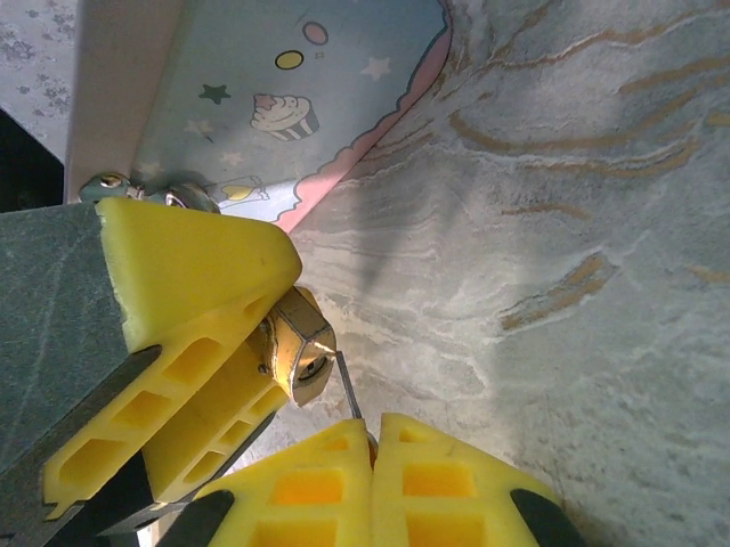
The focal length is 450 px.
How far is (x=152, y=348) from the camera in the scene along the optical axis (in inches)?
2.56

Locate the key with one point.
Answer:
(350, 398)

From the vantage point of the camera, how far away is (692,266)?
62mm

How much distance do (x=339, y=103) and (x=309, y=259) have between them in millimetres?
62

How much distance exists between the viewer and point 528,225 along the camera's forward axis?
8.5 centimetres

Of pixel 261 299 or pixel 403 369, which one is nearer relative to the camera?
pixel 261 299

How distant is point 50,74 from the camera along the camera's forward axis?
0.61 metres

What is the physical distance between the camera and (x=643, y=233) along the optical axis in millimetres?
68

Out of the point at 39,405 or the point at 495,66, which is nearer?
the point at 39,405

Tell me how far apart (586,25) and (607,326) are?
0.174 feet

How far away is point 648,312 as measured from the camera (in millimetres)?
66

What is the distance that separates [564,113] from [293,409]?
0.13m

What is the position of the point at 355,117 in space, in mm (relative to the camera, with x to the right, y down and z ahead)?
(-3, -41, 119)

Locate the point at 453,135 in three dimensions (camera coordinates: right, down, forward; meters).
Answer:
(0.020, -0.032, 0.104)

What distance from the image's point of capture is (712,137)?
61 millimetres

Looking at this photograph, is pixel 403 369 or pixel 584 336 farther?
pixel 403 369

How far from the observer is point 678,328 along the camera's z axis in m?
0.06

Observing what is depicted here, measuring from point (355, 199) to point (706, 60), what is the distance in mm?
92
